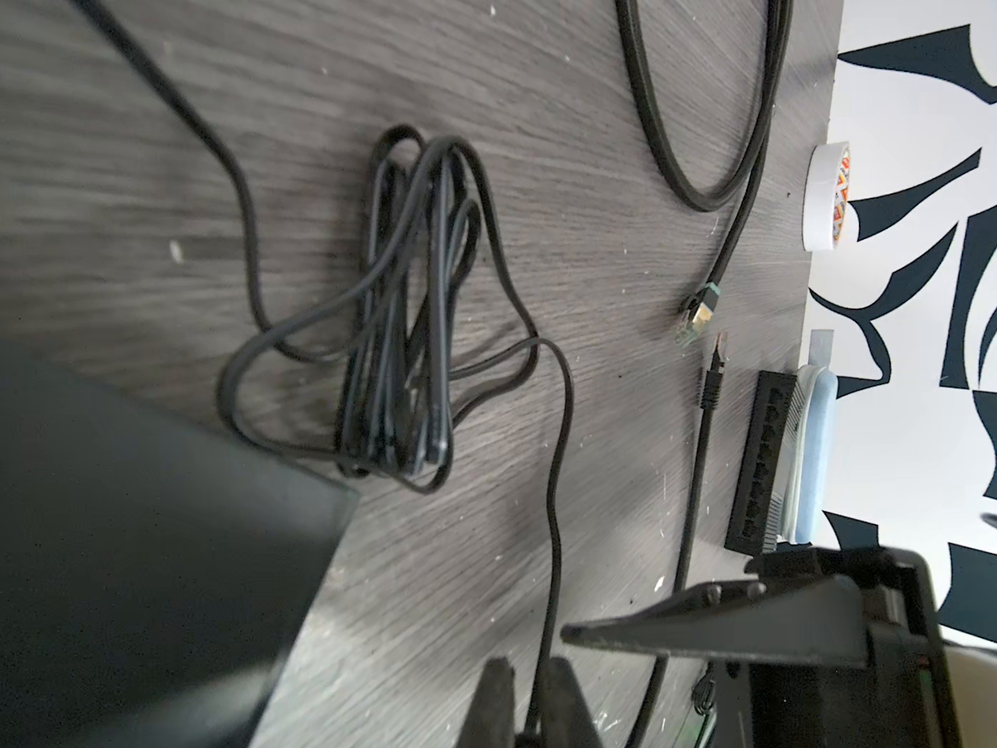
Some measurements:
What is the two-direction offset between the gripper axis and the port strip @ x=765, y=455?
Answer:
Right by 0.199 meters; down by 0.114 meters.
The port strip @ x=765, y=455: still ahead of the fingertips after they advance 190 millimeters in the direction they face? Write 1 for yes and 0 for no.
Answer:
1
